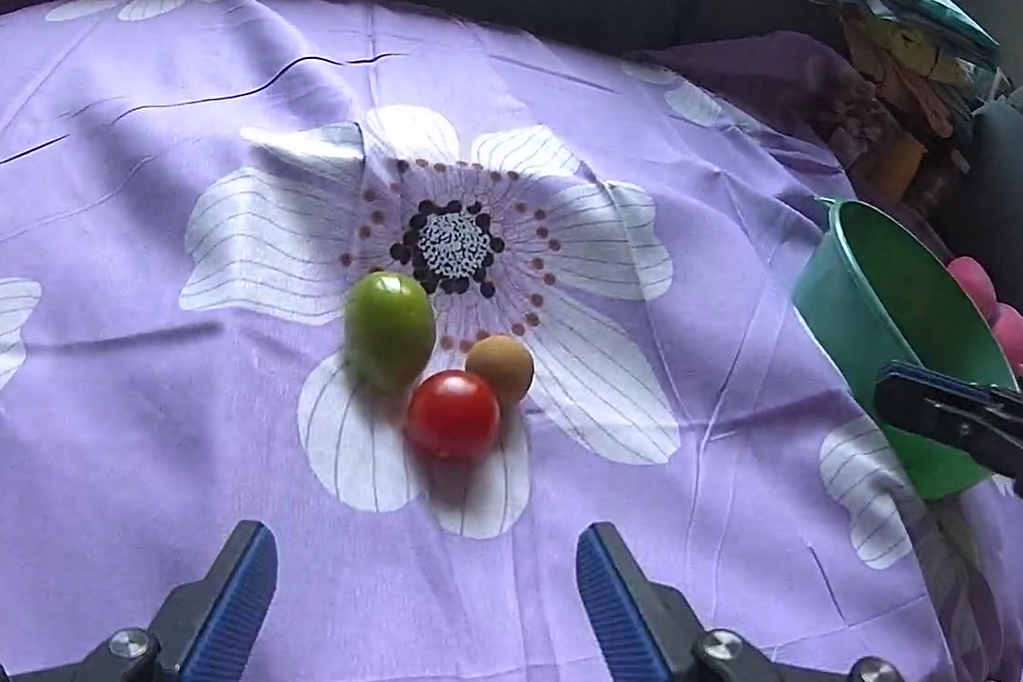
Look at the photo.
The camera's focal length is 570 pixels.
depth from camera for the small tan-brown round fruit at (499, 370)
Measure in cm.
20.4 cm
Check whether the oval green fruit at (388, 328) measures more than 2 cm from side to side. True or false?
True
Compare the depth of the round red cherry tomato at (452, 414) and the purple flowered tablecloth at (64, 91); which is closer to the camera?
The round red cherry tomato
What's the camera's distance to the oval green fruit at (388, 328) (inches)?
7.6 in
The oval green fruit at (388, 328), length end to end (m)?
0.045 m
